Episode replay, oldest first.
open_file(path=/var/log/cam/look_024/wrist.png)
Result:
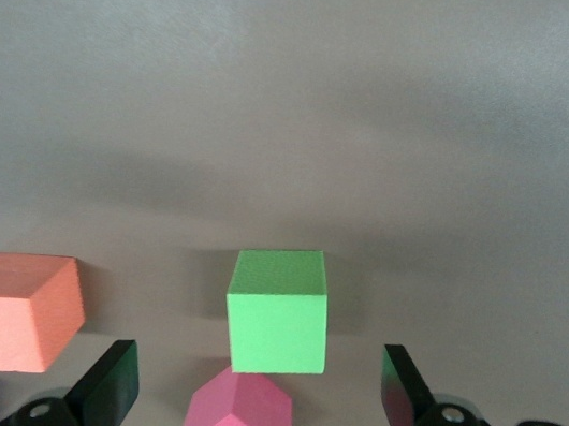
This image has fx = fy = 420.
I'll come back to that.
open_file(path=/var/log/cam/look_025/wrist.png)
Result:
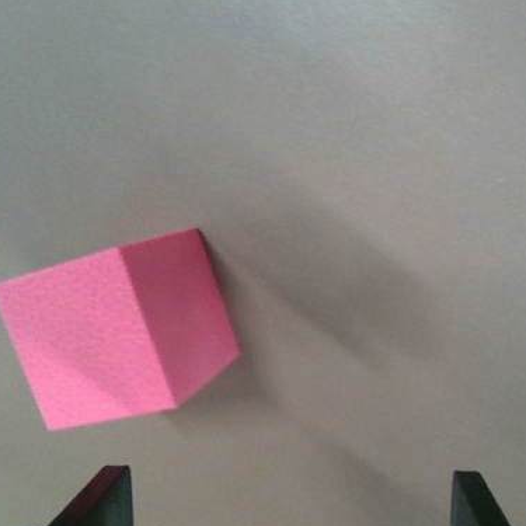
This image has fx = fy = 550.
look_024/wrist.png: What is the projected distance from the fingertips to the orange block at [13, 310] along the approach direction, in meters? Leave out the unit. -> 0.099
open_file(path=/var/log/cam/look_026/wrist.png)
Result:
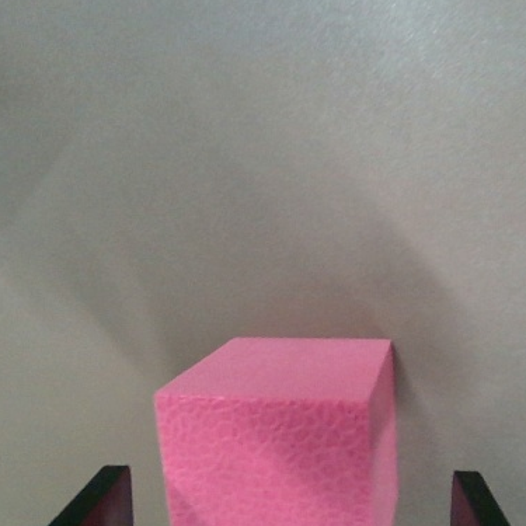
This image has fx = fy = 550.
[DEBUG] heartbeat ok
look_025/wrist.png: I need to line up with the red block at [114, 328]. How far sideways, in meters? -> left: 0.064
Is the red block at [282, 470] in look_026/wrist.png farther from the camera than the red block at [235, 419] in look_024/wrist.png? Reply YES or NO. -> NO
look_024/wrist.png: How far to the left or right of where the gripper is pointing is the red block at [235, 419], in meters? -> left: 0.026
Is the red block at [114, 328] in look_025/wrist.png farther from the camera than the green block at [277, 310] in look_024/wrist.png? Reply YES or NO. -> NO
